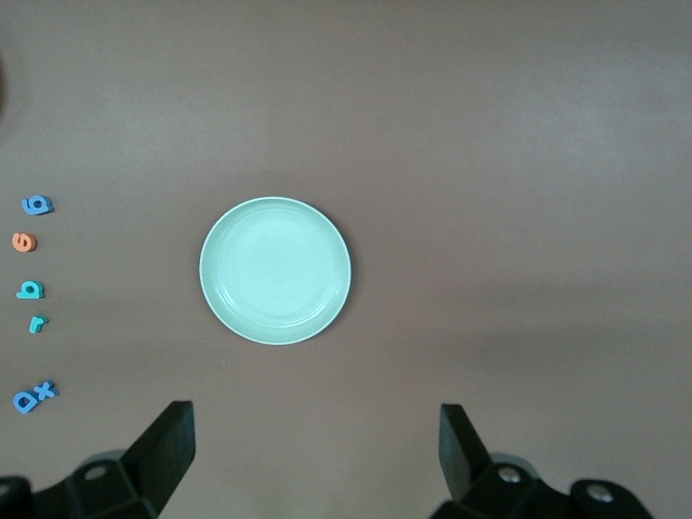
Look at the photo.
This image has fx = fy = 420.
**Question:** So how far away from us is point <580, 88> in this picture, in metres? Leave out the unit.
**Answer:** 0.532

**Question:** distance camera point <523, 489>
(Unit: metres) Leave out the unit.
**Answer:** 0.099

**Question:** What distance is point <570, 197> from the camera at, in metres? Leave out the unit.
**Answer:** 0.555

**Question:** How far into the scene is point <212, 260>, counting from the camera, in metres? Leave out the unit.
**Answer:** 0.556

